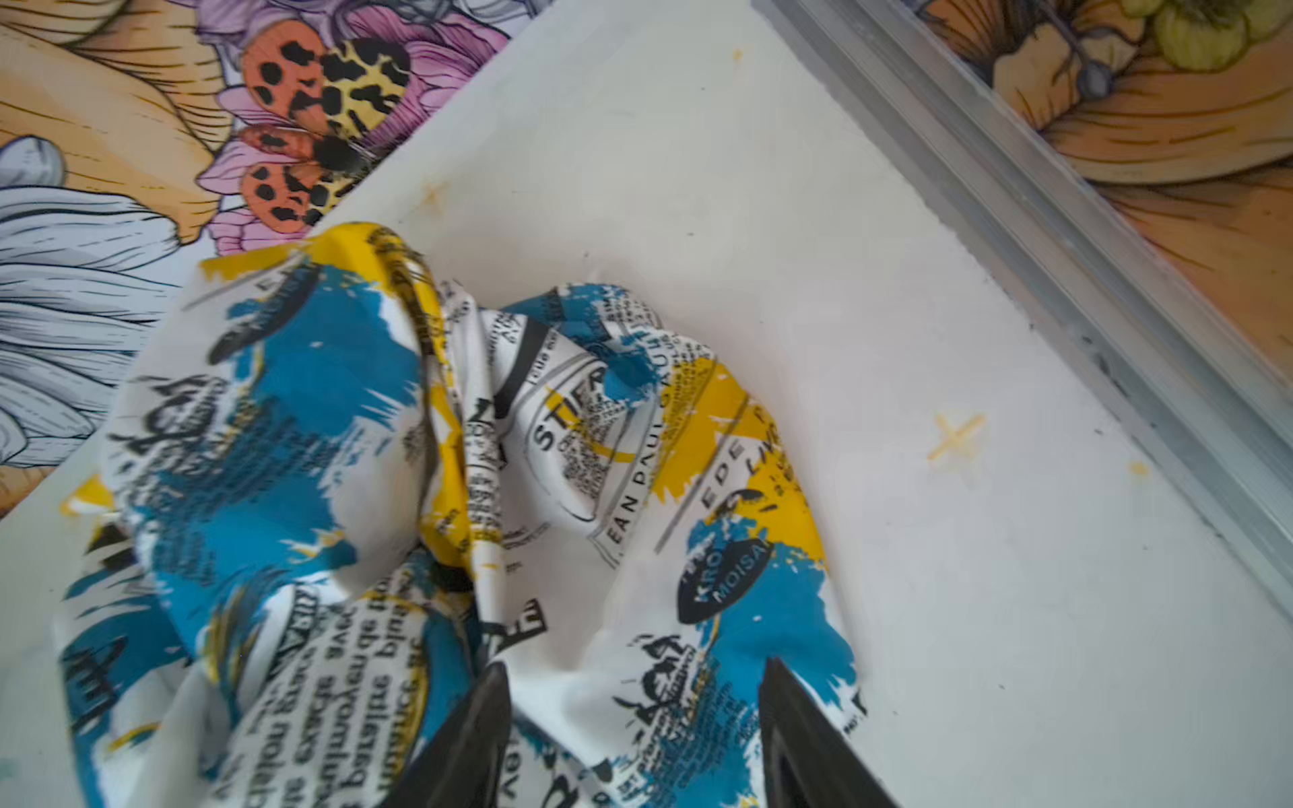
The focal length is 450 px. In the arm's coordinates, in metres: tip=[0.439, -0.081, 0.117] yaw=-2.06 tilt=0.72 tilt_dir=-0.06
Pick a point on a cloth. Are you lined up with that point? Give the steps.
Cloth: pixel (411, 483)
Where the gripper would land if lowered vertically: (702, 608)
Offset right in the picture ≈ -0.102 m
Offset up in the picture ≈ 0.043 m
Picture right, in the arm's axes = (cos(yaw), sin(yaw)) = (cos(-2.06), sin(-2.06)) = (-0.470, -0.883)
Picture up, in the arm's axes = (-sin(yaw), cos(yaw)) = (0.883, -0.470)
Move = offset right · picture right + offset up · picture up = -0.102 · (-0.470, -0.883) + 0.043 · (0.883, -0.470) = (0.086, 0.070) m
Goal = tip + move = (0.439, -0.081) + (0.086, 0.070) = (0.525, -0.011) m
Length of the move = √(0.086² + 0.070²) = 0.111 m
Lined up (within 0.02 m)? 0.111 ≥ 0.02, so no
